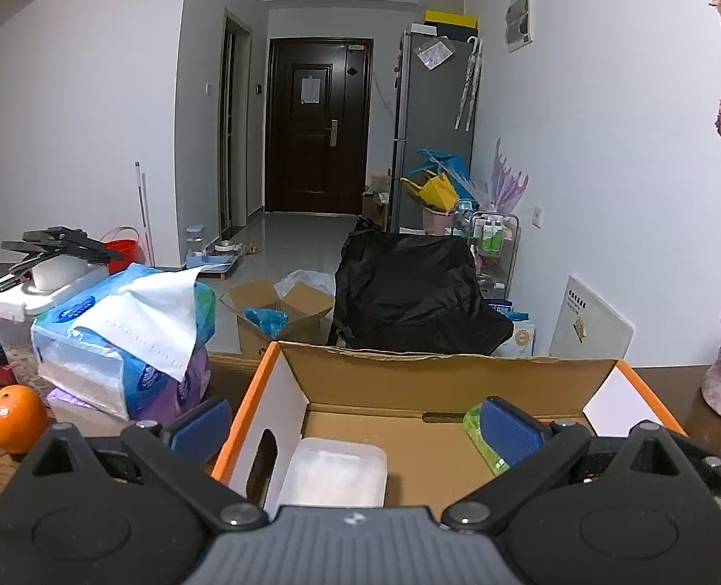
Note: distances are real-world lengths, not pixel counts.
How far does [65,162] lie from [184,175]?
3.153 feet

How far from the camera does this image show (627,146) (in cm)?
91.0

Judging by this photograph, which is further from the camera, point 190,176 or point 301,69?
point 301,69

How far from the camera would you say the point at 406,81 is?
2.419 meters

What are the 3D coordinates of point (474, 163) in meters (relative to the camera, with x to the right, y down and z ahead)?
(0.786, -0.896, 2.529)

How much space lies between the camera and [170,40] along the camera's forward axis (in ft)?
6.102

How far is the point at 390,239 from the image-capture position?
138.1 centimetres

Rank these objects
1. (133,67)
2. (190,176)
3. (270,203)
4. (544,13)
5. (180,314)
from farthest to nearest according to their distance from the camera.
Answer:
(270,203) > (190,176) > (133,67) > (544,13) > (180,314)

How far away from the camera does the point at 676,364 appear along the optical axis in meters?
0.696

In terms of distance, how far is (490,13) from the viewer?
2.009m

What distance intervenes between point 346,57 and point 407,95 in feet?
6.227

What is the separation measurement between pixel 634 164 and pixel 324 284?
1556mm

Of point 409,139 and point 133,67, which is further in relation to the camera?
point 409,139

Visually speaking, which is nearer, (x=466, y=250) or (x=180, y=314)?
(x=180, y=314)

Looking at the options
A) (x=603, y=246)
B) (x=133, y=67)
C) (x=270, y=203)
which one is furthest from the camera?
(x=270, y=203)

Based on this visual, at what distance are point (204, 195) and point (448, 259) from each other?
2186mm

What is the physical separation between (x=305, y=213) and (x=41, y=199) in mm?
2924

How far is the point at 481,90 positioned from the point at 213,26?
2.039 meters

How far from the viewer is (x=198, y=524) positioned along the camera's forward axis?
0.052 metres

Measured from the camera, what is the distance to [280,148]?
420.5 centimetres

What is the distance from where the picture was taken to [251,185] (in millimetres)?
4025

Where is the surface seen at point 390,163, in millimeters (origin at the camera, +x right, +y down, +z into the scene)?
(338, -1471, 4305)

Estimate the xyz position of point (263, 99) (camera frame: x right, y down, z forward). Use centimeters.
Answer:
(-107.9, -218.2, 394.1)
